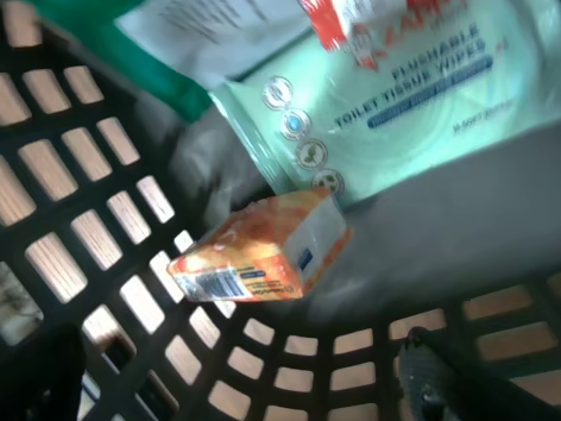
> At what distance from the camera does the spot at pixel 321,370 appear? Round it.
Depth: 8 in.
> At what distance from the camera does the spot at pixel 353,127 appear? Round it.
Depth: 7 in.
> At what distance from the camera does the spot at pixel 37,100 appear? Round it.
Depth: 6 in.
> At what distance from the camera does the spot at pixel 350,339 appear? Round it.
Depth: 8 in.
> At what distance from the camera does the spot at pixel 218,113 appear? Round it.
Depth: 8 in.
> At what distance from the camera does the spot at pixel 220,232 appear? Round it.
Depth: 7 in.
